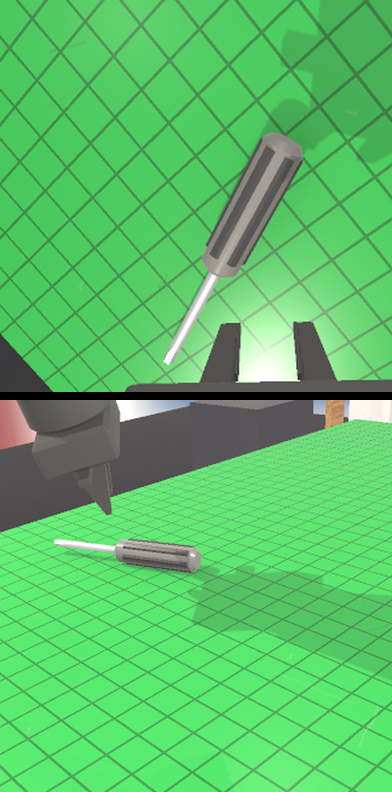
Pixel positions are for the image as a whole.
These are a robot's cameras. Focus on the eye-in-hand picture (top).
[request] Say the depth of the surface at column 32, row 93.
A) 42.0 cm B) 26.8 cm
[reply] B
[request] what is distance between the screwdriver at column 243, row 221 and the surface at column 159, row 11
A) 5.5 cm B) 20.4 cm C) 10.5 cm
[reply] C
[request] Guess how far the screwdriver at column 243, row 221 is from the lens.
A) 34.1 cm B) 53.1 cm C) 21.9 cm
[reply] C
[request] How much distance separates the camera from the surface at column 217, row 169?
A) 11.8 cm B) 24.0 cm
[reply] B
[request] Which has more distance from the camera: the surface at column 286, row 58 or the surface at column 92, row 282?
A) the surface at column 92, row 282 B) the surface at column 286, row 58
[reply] A
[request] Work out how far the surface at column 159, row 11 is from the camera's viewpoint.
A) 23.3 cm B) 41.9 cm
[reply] A
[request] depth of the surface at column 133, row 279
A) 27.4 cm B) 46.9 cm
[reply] A
